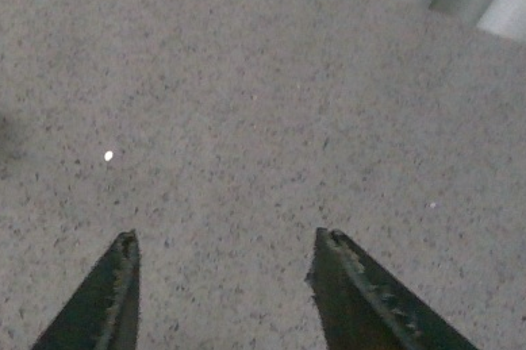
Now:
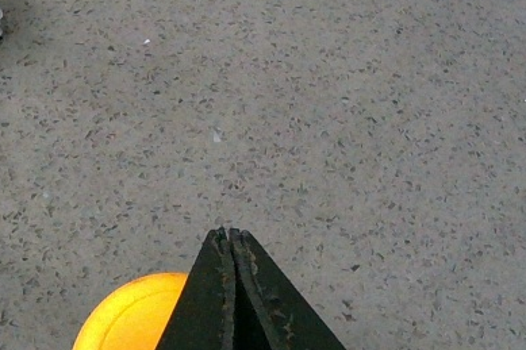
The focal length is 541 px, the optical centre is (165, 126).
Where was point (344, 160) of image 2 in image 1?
[275, 262]
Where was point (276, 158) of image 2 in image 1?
[217, 262]
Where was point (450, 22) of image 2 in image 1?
[370, 134]
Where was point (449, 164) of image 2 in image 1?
hidden
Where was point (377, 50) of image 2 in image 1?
[307, 161]
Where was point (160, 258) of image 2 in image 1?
out of view
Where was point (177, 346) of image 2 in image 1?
on the gripper
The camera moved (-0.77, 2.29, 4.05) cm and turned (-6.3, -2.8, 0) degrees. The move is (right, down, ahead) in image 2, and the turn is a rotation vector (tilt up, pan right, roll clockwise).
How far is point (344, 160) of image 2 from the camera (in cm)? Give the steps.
Match in image 1: (275, 262)
Lens distortion: small
Corrected for the turn = (275, 262) rotated by (6.3, 2.8, 0) degrees = (300, 201)
Disparity in x = 300 - 344 = -44 px
Pixels from centre = 300 - 165 = 135 px
Depth = (focal length * move right - pixels from centre * move ahead) / disparity = (541 * (-0.77) - 135 * 4.05) / (-44) = (-416.57 - 546.75) / (-44) = -963.32 / (-44) = 21.9 cm
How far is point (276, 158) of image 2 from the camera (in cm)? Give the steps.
Match in image 1: (217, 262)
Lens distortion: small
Corrected for the turn = (217, 262) rotated by (6.3, 2.8, 0) degrees = (242, 201)
Disparity in y = 201 - 158 = 43 px
Pixels from centre = 201 - 126 = 75 px
Depth = (focal length * move down - pixels from centre * move ahead) / disparity = (541 * 2.29 - 75 * 4.05) / 43 = (1238.89 - 303.75) / 43 = 935.14 / 43 = 21.7 cm
